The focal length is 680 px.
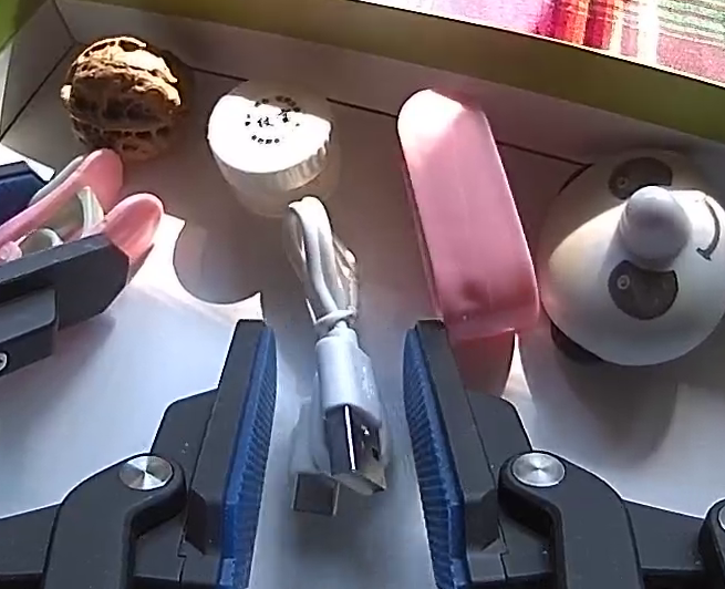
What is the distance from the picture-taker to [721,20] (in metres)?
0.167

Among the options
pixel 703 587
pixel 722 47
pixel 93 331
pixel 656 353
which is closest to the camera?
pixel 703 587

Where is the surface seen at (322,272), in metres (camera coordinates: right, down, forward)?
(-0.008, -0.004, 0.132)

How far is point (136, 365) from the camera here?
0.453ft

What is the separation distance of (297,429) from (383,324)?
0.089 feet

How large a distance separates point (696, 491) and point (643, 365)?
0.092ft

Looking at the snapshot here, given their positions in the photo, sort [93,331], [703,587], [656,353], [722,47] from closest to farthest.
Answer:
1. [703,587]
2. [656,353]
3. [93,331]
4. [722,47]

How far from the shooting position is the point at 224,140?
0.137m

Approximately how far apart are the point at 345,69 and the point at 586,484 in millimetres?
104

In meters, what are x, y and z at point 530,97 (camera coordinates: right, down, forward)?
(0.035, -0.040, 0.134)

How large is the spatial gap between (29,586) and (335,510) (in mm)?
64

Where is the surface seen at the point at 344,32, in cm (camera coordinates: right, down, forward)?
(-0.4, -5.5, 13.7)

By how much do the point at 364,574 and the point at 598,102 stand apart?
10.1 cm

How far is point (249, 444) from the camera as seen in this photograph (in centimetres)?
9.2

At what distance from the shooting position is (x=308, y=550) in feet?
0.396

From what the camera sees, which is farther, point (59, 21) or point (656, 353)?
point (59, 21)

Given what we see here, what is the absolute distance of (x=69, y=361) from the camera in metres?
0.139

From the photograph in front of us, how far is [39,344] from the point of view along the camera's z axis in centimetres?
11.4

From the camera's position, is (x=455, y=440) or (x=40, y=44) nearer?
(x=455, y=440)

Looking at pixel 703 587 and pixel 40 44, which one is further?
pixel 40 44

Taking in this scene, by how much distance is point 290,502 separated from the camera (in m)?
0.125

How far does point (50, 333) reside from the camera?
0.115 metres
